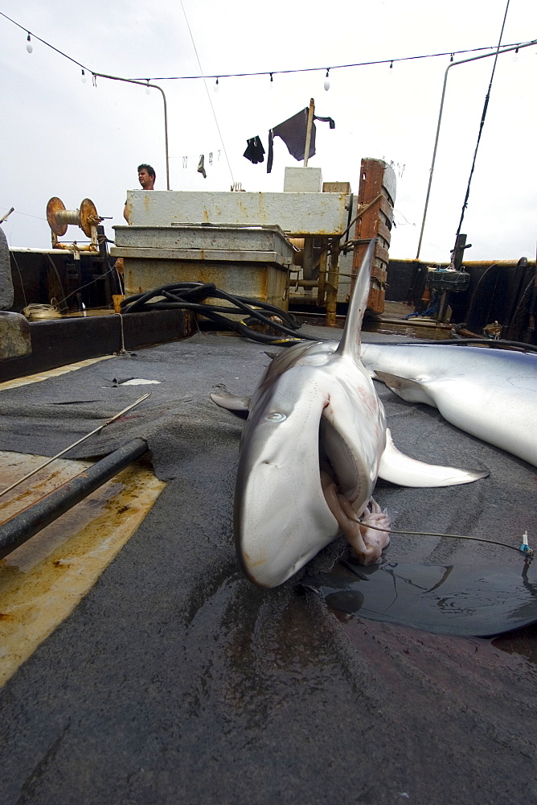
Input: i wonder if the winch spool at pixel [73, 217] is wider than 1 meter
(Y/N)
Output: N
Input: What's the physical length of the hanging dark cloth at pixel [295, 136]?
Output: 0.7 meters
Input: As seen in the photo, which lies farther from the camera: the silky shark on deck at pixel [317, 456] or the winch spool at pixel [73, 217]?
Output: The winch spool
